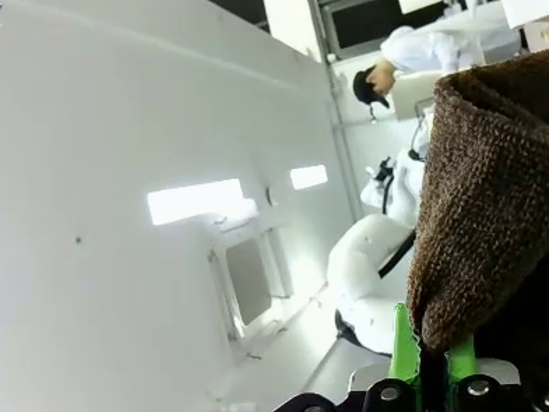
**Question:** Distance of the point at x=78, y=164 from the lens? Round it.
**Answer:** It's about 215 centimeters away.

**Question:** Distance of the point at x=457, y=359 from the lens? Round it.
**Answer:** It's about 11 centimeters away.

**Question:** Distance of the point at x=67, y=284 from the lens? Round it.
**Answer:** It's about 196 centimeters away.

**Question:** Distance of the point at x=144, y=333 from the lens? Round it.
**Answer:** It's about 230 centimeters away.

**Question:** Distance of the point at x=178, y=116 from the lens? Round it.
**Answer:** It's about 296 centimeters away.

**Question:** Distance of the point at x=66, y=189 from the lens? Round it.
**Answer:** It's about 206 centimeters away.

